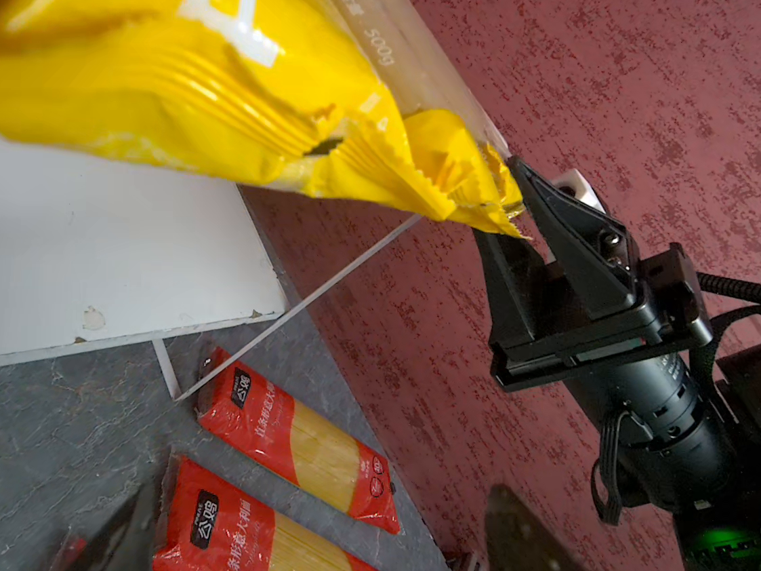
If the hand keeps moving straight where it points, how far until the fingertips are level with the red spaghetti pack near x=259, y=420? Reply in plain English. The red spaghetti pack near x=259, y=420 is 0.287 metres ahead.
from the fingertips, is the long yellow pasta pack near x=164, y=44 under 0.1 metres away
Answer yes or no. Yes
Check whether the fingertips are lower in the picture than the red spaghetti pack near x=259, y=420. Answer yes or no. Yes.
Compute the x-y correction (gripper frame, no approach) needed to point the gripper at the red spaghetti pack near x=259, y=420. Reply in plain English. Move the gripper 0.058 metres to the left and 0.266 metres down.
